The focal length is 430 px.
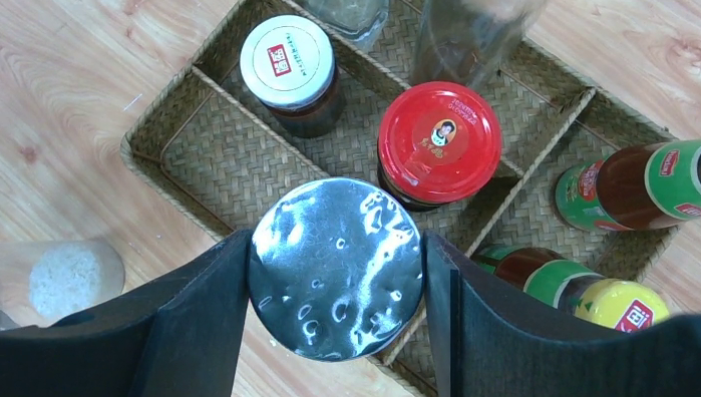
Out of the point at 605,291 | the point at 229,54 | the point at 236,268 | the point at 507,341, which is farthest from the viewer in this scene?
the point at 229,54

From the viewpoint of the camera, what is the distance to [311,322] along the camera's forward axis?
130mm

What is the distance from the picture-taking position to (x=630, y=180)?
241 mm

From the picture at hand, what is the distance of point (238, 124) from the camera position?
0.375 metres

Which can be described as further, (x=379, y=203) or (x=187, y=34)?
(x=187, y=34)

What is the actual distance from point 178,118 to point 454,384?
33.3 cm

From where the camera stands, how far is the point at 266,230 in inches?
5.28

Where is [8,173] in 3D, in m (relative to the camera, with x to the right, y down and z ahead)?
(-0.307, -0.022, 0.385)

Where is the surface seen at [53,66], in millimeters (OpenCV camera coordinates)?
(-273, -121, 391)

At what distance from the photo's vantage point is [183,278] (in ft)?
0.325

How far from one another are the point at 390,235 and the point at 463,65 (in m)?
0.165

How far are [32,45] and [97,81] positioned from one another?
0.245ft

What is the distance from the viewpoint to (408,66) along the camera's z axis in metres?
0.370

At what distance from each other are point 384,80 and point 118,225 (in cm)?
25.9

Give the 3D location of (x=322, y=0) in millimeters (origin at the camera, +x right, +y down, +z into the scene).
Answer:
(-20, -142, 305)

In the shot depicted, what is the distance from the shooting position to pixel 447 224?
0.358 meters

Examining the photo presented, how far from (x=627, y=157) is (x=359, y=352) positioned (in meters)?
0.213

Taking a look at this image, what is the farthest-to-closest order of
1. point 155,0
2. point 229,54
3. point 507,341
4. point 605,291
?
point 155,0 → point 229,54 → point 605,291 → point 507,341

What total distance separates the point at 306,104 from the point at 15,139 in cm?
29.3

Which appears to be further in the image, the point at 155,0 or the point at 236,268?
the point at 155,0

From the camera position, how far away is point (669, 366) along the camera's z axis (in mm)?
35

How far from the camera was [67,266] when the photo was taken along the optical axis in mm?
337
